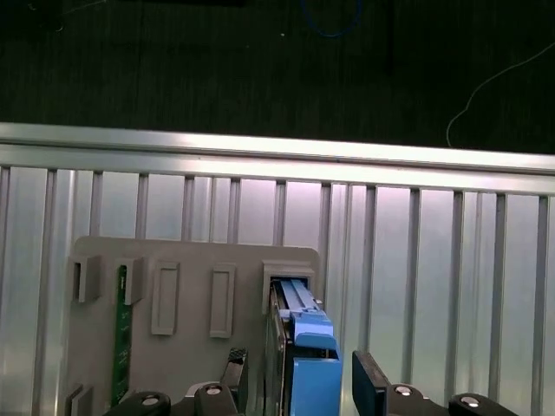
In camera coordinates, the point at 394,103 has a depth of 109 centimeters.
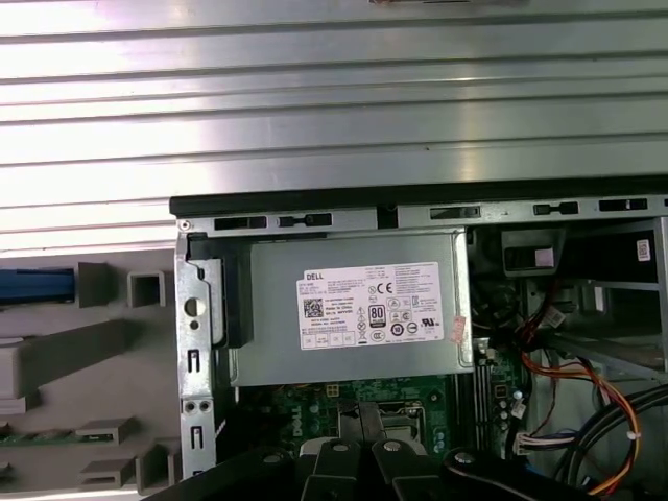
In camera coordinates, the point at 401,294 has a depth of 22 centimeters.
